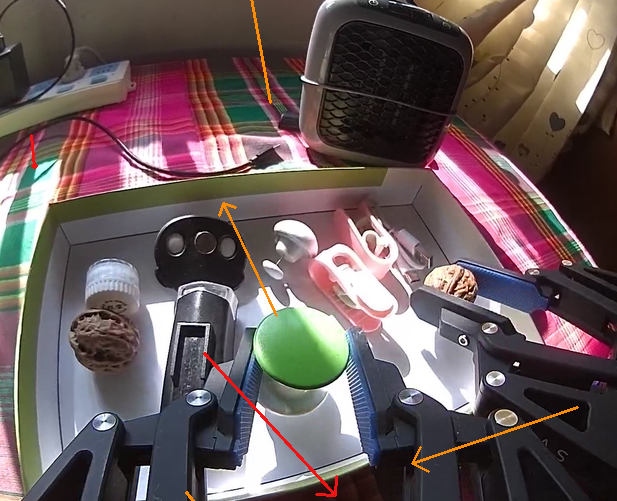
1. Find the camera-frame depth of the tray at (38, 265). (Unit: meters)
The image puts the tray at (38, 265) at a depth of 0.112 m.
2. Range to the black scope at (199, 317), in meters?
The black scope at (199, 317) lies at roughly 0.125 m from the camera.
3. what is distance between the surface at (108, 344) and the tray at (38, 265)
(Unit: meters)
The direct distance between the surface at (108, 344) and the tray at (38, 265) works out to 0.057 m.
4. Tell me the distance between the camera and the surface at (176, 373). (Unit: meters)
Measured from the camera, the surface at (176, 373) is 0.110 m away.
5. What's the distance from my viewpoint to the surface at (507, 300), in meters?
From where the picture was taken, the surface at (507, 300) is about 0.143 m away.
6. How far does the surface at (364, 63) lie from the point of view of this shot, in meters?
The camera's distance to the surface at (364, 63) comes out to 0.184 m.
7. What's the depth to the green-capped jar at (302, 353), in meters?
The distance from the camera to the green-capped jar at (302, 353) is 0.101 m.
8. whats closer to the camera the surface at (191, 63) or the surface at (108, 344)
For the surface at (191, 63) versus the surface at (108, 344), closer to the camera is the surface at (108, 344).
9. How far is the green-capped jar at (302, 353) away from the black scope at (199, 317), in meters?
The actual distance between the green-capped jar at (302, 353) and the black scope at (199, 317) is close to 0.050 m.
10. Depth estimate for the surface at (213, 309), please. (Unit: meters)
Relative to the camera, the surface at (213, 309) sits at a depth of 0.130 m.
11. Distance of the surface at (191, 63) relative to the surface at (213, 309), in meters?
The straight-line distance between the surface at (213, 309) and the surface at (191, 63) is 0.377 m.
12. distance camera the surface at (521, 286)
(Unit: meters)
Measured from the camera, the surface at (521, 286) is 0.135 m away.
